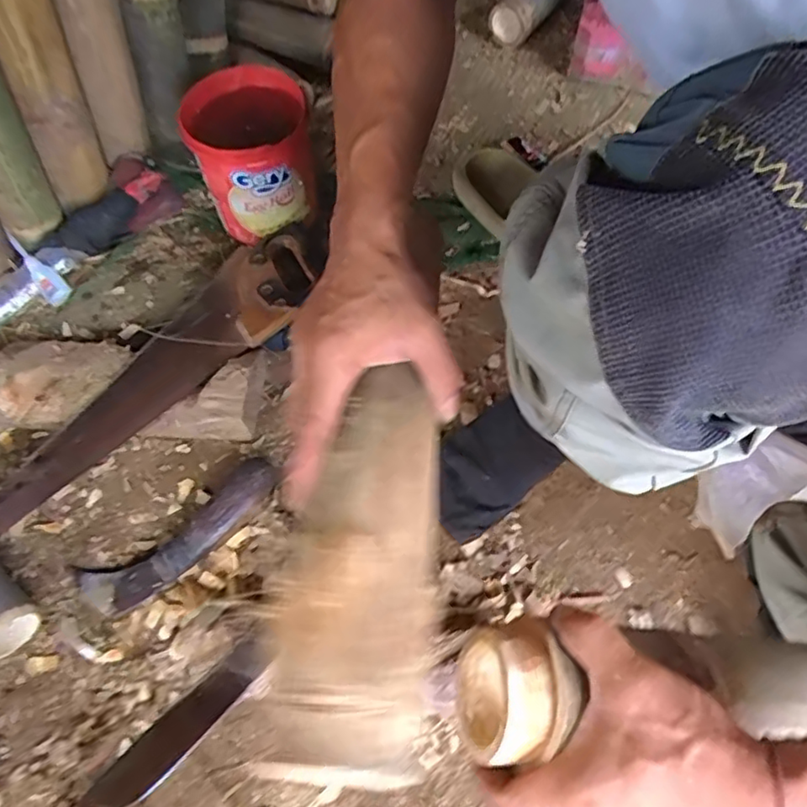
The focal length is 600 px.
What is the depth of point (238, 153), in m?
0.664
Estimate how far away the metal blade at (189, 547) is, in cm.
59.5
